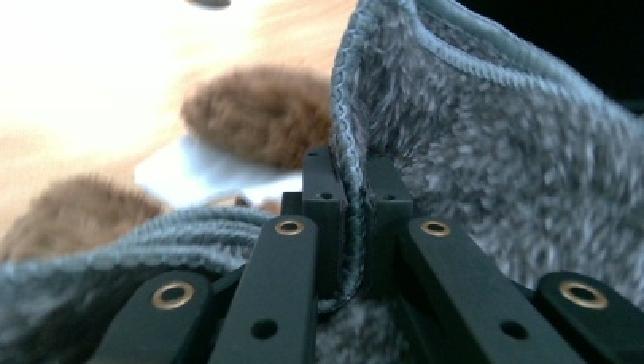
pixel (140,153) depth estimate (cm) = 23.4
range pixel (164,170) to pixel (466,263) (cm) = 21.3
pixel (347,215) z distance from camera (cm) = 9.5
pixel (342,266) camera range (cm) = 9.4
